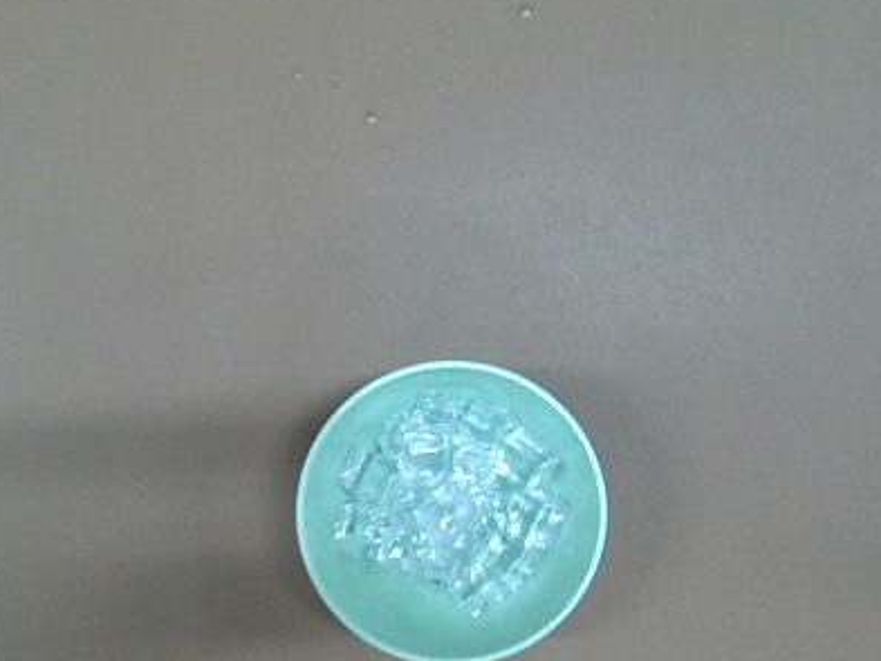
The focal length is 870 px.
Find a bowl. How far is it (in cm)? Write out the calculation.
Position in the image: (400, 615)
Edges: (297, 513), (606, 513)
Span in the image = 606 - 297 = 309 px
True span ≈ 13.5 cm
Distance from the camera = focal length × true span / span in the image = 870 × 13.5 / 309 = 38.0 cm
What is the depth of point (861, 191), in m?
0.408
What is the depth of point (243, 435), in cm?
42.7
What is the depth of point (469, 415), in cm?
39.9
